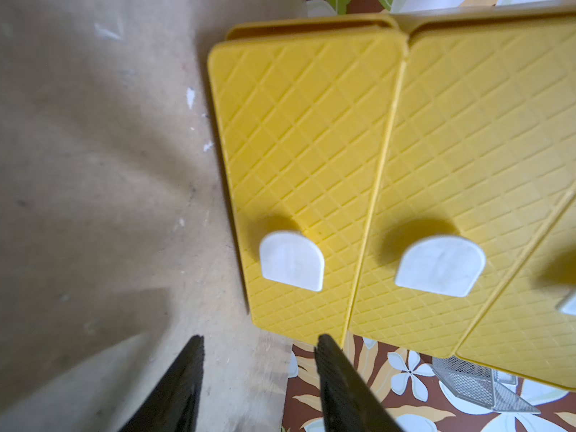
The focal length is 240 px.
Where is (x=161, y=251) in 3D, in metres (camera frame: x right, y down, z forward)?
(-0.048, 0.013, 0.088)

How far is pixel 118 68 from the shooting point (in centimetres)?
6.2

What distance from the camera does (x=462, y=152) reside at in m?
0.102

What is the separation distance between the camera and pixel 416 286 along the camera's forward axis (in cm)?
13.7

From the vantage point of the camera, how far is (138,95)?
0.069 metres

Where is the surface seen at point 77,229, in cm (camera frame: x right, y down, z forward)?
(-5.4, 0.3, 5.6)

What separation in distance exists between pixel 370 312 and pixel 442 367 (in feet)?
1.448

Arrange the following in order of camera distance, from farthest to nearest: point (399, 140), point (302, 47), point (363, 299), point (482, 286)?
point (363, 299)
point (482, 286)
point (399, 140)
point (302, 47)

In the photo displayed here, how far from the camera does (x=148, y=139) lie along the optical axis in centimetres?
7.5

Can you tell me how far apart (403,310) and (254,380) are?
0.550ft

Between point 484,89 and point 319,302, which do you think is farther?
point 319,302

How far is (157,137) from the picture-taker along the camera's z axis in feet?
0.259

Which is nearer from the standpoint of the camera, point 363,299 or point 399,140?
point 399,140

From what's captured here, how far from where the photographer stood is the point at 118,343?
7.3 centimetres

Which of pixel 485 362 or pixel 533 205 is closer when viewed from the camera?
pixel 533 205

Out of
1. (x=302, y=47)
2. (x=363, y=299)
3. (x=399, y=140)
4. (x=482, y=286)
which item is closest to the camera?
(x=302, y=47)

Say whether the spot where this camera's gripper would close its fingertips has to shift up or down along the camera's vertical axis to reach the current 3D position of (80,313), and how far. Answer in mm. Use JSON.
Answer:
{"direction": "up", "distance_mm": 25}

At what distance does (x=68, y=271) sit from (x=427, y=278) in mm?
148

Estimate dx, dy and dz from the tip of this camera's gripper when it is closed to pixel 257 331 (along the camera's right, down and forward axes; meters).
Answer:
(-0.021, 0.055, 0.138)

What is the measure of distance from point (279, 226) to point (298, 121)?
0.052 m

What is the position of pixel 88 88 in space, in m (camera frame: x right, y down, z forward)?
(-0.050, -0.030, 0.055)

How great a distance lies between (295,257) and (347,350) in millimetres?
540

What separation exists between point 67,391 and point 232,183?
8.9 cm

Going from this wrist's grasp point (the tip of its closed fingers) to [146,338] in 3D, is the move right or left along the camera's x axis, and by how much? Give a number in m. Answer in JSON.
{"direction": "left", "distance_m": 0.043}

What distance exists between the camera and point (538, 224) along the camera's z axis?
0.373 feet

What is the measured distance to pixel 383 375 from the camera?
21.77 inches

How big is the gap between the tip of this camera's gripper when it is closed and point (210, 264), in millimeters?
50
